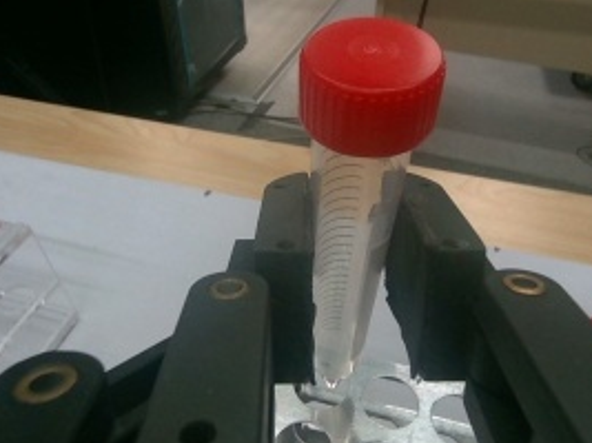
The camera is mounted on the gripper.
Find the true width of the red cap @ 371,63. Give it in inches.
0.7 in
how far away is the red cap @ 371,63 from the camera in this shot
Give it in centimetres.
6.1 cm
